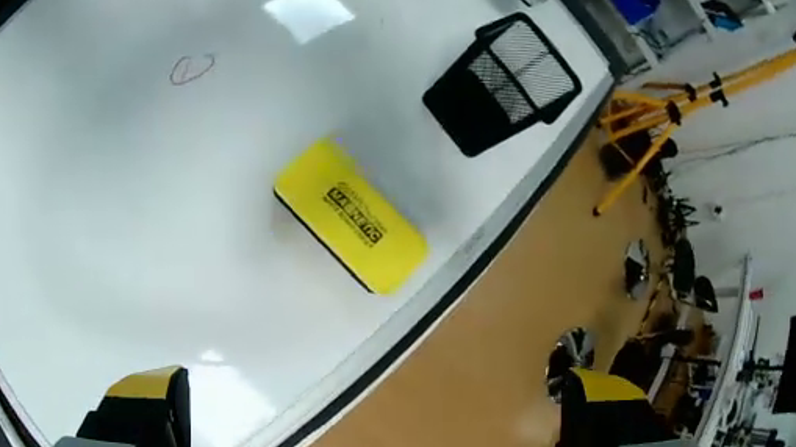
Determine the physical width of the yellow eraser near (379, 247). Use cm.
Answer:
~5.0 centimeters.
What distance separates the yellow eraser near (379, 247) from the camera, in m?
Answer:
~0.218 meters.
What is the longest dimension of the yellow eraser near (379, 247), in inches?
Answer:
~4.3 inches.
